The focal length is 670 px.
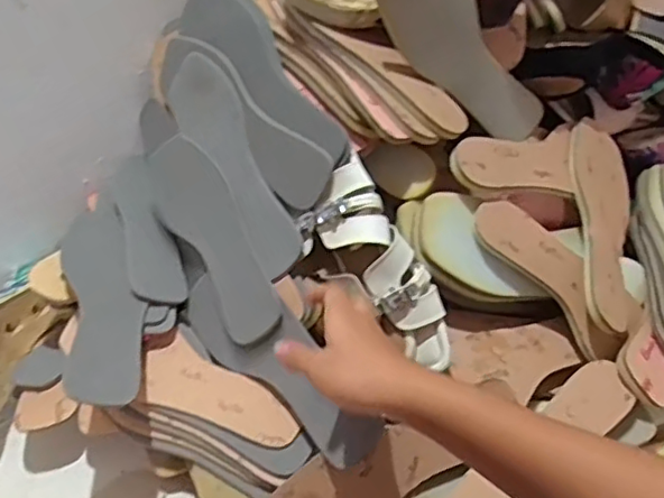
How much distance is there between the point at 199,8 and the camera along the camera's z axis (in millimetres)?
678

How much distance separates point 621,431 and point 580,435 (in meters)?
0.250

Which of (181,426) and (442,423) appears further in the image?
(181,426)

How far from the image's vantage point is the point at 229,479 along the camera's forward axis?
571mm

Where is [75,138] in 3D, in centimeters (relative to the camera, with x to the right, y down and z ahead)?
(-31.5, -13.6, 82.5)

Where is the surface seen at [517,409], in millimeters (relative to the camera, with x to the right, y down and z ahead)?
(106, 92, 383)

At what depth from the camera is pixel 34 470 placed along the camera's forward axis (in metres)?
0.644

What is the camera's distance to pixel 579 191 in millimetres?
663

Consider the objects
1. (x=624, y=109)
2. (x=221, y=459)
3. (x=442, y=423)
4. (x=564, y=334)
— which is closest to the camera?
(x=442, y=423)

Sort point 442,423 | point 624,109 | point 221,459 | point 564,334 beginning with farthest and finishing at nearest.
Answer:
1. point 624,109
2. point 564,334
3. point 221,459
4. point 442,423

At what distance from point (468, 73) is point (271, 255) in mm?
257

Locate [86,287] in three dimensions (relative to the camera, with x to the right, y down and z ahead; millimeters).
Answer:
(-229, 36, 627)

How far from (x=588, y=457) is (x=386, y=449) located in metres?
0.225

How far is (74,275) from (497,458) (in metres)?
0.438

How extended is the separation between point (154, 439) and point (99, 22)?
0.525 meters

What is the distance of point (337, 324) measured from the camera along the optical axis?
456 millimetres

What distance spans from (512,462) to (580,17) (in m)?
0.523

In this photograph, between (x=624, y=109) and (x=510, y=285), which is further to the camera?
(x=624, y=109)

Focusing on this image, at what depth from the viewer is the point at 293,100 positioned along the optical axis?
0.636m

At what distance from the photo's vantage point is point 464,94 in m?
0.655

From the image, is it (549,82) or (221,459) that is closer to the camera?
(221,459)

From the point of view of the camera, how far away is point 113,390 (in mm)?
550

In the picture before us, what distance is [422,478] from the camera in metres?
0.572
